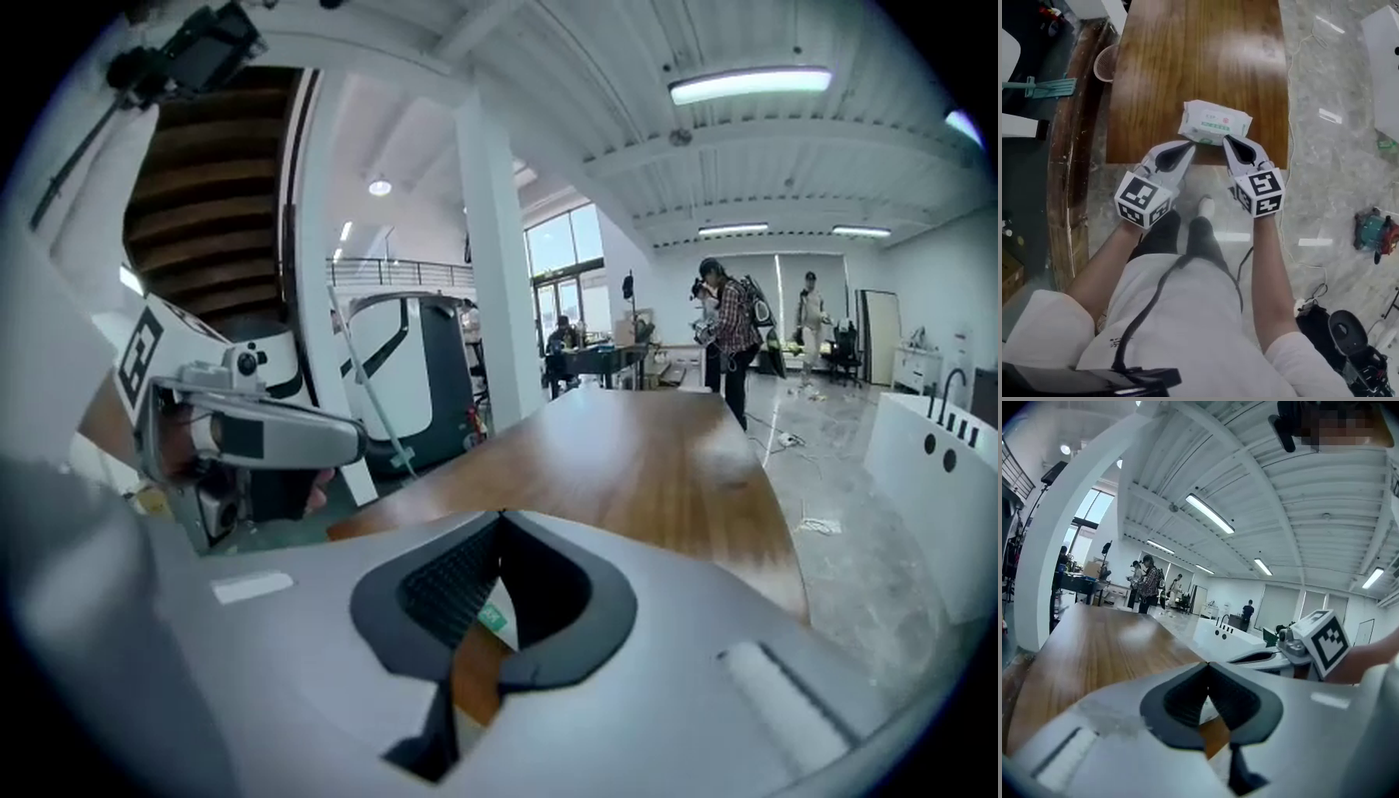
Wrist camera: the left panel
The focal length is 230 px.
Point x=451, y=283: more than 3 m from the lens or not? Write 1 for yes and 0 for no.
1
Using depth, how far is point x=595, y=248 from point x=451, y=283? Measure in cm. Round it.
454
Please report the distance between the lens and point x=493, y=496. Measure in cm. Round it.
37
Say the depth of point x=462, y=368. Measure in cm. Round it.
149
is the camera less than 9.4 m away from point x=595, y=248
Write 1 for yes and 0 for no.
1
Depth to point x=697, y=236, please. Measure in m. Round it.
3.29
